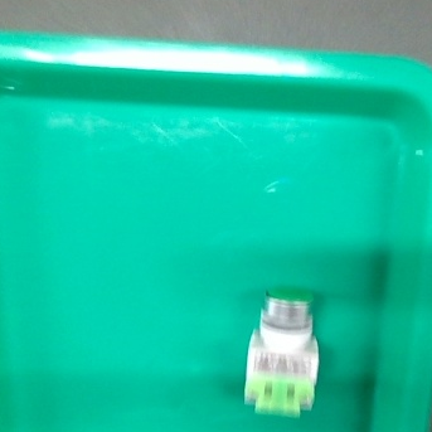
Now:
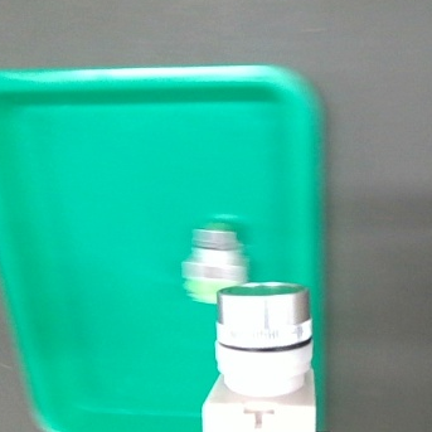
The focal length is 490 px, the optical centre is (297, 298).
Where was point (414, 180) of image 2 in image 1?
out of view
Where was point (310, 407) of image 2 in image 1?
moved
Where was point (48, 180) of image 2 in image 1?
[25, 211]
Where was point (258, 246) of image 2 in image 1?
[340, 322]
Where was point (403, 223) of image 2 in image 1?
out of view
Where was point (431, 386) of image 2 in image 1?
out of view
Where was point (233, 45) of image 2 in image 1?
[338, 30]
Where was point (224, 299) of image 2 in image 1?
moved
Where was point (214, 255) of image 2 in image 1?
[284, 336]
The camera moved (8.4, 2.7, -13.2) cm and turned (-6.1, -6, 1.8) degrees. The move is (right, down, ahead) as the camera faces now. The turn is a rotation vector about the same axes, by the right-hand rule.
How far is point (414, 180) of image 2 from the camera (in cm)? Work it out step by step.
Match in image 1: out of view, so can't triangulate
Depth by eye ≈ 37.4 cm
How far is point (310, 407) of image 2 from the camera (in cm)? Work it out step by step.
Match in image 1: it moved, so can't triangulate
Depth by eye ≈ 13.5 cm
